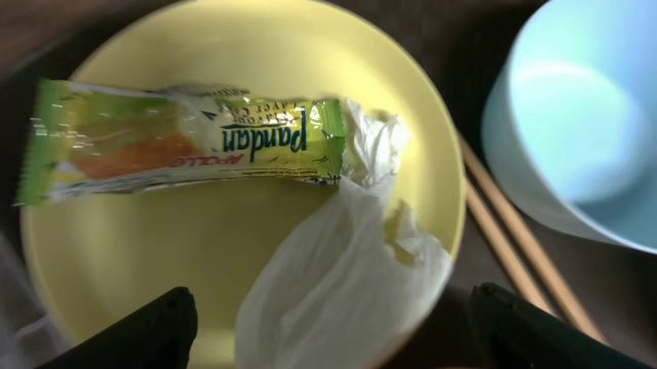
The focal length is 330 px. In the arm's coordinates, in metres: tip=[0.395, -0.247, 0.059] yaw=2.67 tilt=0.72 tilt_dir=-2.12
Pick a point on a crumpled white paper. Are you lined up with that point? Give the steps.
Crumpled white paper: pixel (349, 257)
Where the gripper would land, going straight down: (322, 297)
Gap right in the image: about 0.010 m
Gap up in the image: about 0.014 m
Image right, in the arm's axes = (cos(yaw), sin(yaw)) = (cos(2.67), sin(2.67)) = (-0.891, 0.454)
Image up, in the arm's axes = (-sin(yaw), cos(yaw)) = (-0.454, -0.891)
Move = gap right * image right + gap up * image up = 0.010 * (-0.891, 0.454) + 0.014 * (-0.454, -0.891) = (-0.015, -0.008) m
Target = tip + move = (0.395, -0.247) + (-0.015, -0.008) = (0.380, -0.255) m
Length of the move = sqrt((-0.015)^2 + (-0.008)^2) = 0.017 m
Lined up (within 0.02 m)? 0.017 < 0.02, so yes
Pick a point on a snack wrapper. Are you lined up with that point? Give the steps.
Snack wrapper: pixel (186, 149)
Where the gripper would land, going straight down: (322, 297)
Gap right in the image: about -0.063 m
Gap up in the image: about 0.062 m
Image right, in the arm's axes = (cos(yaw), sin(yaw)) = (cos(2.67), sin(2.67)) = (-0.891, 0.454)
Image up, in the arm's axes = (-sin(yaw), cos(yaw)) = (-0.454, -0.891)
Move = gap right * image right + gap up * image up = -0.063 * (-0.891, 0.454) + 0.062 * (-0.454, -0.891) = (0.028, -0.084) m
Target = tip + move = (0.395, -0.247) + (0.028, -0.084) = (0.423, -0.331) m
Length of the move = sqrt(0.028^2 + (-0.084)^2) = 0.089 m
Lined up (within 0.02 m)? 0.089 >= 0.02, so no
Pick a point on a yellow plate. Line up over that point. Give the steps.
Yellow plate: pixel (237, 226)
Where the gripper would land, going straight down: (322, 297)
Gap right in the image: about -0.040 m
Gap up in the image: about 0.029 m
Image right, in the arm's axes = (cos(yaw), sin(yaw)) = (cos(2.67), sin(2.67)) = (-0.891, 0.454)
Image up, in the arm's axes = (-sin(yaw), cos(yaw)) = (-0.454, -0.891)
Move = gap right * image right + gap up * image up = -0.040 * (-0.891, 0.454) + 0.029 * (-0.454, -0.891) = (0.022, -0.044) m
Target = tip + move = (0.395, -0.247) + (0.022, -0.044) = (0.417, -0.291) m
Length of the move = sqrt(0.022^2 + (-0.044)^2) = 0.049 m
Lined up already (within 0.02 m)? 0.049 >= 0.02, so no
